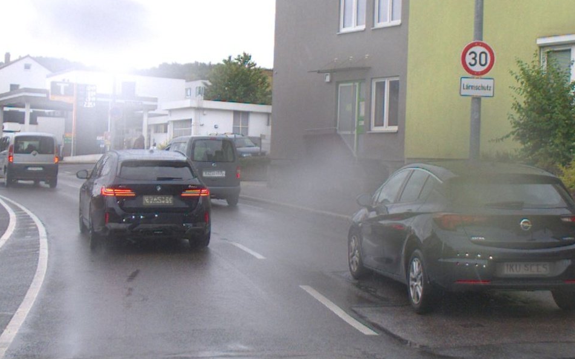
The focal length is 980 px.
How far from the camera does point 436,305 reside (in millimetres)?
9029

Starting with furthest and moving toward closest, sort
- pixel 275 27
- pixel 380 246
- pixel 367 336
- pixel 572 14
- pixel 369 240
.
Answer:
1. pixel 275 27
2. pixel 572 14
3. pixel 369 240
4. pixel 380 246
5. pixel 367 336

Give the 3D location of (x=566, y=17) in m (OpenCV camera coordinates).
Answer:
(6.39, -3.55, 22.45)

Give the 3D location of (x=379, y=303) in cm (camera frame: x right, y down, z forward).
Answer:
(96, 124, 1026)

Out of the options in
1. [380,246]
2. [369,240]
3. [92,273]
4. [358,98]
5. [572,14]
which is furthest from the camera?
[358,98]

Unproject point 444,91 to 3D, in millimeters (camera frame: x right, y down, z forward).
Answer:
(4092, -2182, 25415)

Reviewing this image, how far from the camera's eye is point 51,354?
24.6ft

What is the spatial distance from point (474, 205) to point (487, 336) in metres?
1.13

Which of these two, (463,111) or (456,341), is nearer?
(456,341)

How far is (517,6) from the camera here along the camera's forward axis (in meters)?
23.6

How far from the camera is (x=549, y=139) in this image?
806 inches

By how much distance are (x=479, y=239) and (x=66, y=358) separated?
3.79 m

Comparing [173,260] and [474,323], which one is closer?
[474,323]

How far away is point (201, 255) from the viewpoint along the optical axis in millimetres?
14490

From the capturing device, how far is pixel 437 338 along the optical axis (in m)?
8.76

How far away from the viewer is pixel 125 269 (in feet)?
46.5

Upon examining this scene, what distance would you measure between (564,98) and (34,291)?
12928 millimetres

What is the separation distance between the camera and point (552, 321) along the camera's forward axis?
8.93 m

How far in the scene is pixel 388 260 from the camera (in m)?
11.0

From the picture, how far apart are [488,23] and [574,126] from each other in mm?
5018

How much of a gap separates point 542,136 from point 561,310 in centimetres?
1222

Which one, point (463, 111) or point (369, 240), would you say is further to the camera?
point (463, 111)

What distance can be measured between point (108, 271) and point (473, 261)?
6005 mm
